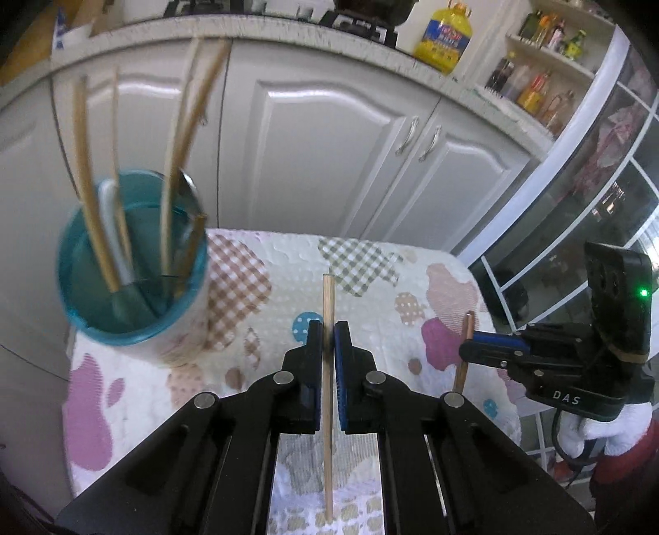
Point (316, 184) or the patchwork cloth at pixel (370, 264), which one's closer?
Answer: Going with the patchwork cloth at pixel (370, 264).
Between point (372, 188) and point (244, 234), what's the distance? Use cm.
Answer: roughly 43.9 centimeters
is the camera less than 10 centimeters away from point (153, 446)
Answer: yes
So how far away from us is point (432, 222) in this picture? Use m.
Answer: Around 0.804 meters.
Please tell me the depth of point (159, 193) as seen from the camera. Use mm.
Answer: That's 158 millimeters.
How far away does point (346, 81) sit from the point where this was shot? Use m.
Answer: The camera is 0.391 meters from point (346, 81).
